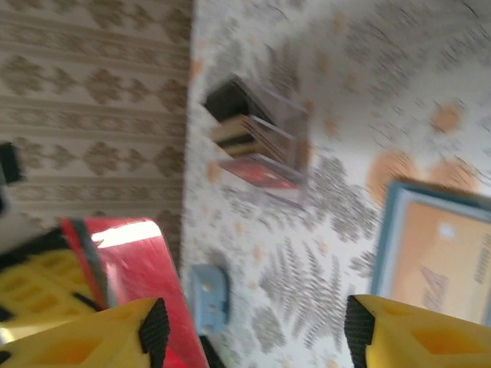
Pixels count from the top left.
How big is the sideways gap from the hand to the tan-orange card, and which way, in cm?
10.7 centimeters right
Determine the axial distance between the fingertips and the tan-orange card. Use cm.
7.6 centimeters
